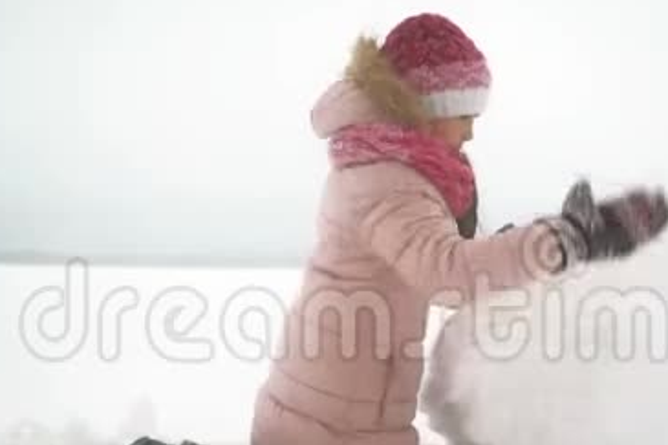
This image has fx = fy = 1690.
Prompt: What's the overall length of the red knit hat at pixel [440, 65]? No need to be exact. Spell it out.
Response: twenty-two centimetres

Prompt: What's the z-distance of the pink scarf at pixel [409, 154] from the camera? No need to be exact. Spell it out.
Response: three hundred five centimetres

